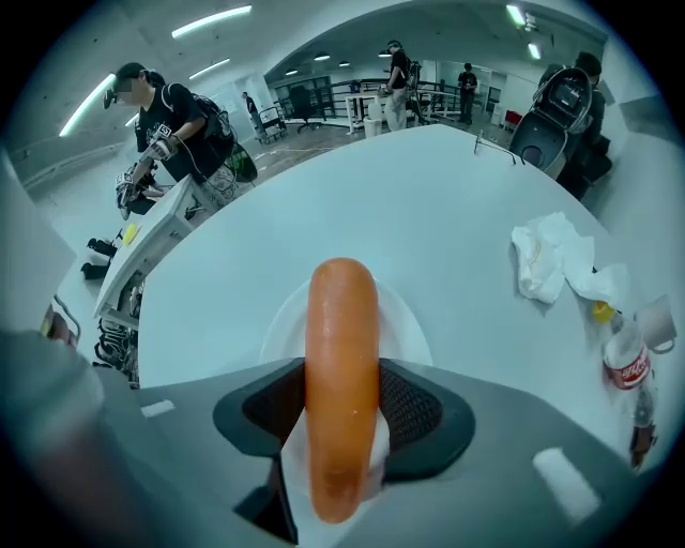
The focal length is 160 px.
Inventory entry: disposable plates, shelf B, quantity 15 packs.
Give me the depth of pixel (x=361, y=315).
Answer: About 98 millimeters from the camera.
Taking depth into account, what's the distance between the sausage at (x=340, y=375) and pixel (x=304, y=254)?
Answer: Looks like 131 millimeters.
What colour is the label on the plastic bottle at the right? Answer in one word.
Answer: Red
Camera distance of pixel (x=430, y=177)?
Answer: Around 223 millimeters.
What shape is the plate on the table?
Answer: The plate is round.
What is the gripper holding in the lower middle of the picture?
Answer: A sausage
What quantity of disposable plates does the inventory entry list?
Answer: The entry lists 15 packs of disposable plates.
